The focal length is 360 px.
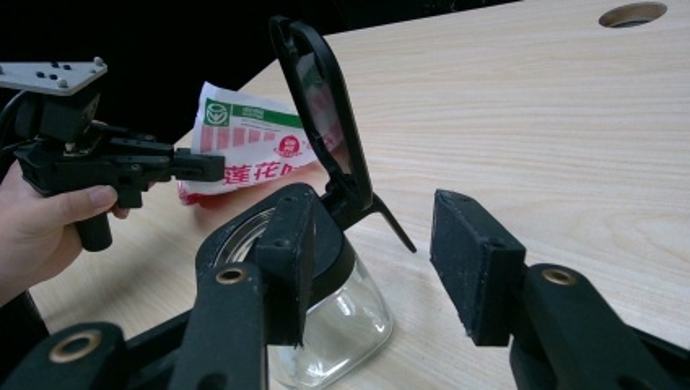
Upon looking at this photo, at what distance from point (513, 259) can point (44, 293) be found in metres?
0.498

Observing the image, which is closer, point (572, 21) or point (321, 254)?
point (321, 254)

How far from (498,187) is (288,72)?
165 mm

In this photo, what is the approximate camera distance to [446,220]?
0.092 meters

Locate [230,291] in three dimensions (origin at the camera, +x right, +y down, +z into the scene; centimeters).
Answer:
(-2.1, 1.8, 6.4)

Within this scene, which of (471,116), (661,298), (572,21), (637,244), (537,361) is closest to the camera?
(537,361)

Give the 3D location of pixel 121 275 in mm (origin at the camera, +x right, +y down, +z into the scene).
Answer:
(-227, 82, 357)

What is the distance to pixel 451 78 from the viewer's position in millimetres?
379

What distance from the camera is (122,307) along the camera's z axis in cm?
31.8

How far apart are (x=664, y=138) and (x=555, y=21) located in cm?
22.1

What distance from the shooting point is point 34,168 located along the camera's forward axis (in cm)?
23.8

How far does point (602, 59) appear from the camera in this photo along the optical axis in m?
0.303

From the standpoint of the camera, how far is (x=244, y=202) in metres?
0.362

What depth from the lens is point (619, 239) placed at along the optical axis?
18.9 cm

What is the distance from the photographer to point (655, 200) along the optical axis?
0.645 ft

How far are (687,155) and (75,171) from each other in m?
0.397

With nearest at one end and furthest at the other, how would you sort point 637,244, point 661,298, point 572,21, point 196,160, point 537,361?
1. point 537,361
2. point 661,298
3. point 637,244
4. point 196,160
5. point 572,21

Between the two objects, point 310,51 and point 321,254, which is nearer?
point 310,51

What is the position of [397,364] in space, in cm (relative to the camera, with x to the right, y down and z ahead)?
(2.9, 9.1, 18.8)

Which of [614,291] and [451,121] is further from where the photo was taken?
[451,121]

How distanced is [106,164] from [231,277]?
0.799ft

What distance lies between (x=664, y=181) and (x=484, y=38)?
0.279 m

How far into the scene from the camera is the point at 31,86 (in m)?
0.222
